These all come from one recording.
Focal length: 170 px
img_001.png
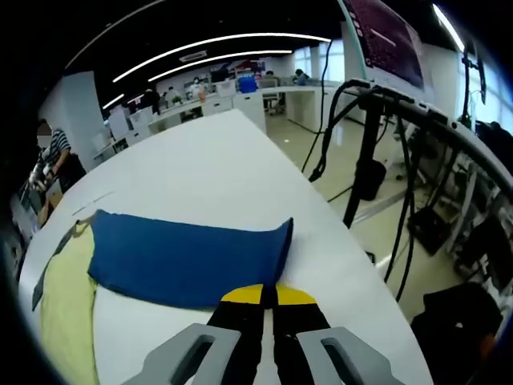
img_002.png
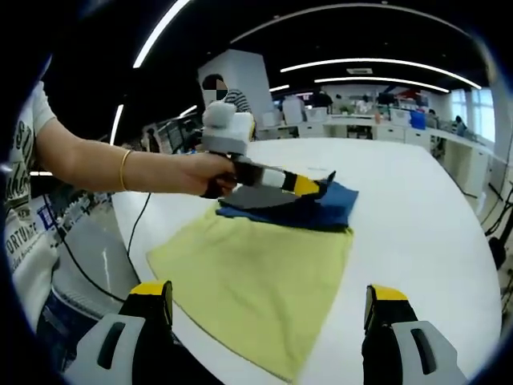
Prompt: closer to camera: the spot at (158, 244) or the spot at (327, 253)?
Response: The spot at (327, 253).

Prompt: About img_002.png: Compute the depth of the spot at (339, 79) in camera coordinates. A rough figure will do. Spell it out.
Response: Three hundred eighty-three centimetres.

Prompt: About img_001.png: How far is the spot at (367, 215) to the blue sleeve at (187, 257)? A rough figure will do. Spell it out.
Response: One hundred twenty-four centimetres.

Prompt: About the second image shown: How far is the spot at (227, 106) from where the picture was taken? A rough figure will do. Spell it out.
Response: Twenty centimetres.

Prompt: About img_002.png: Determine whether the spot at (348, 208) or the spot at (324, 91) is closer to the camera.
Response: The spot at (348, 208).

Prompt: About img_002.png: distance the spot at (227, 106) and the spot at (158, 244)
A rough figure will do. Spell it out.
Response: Thirty-three centimetres.

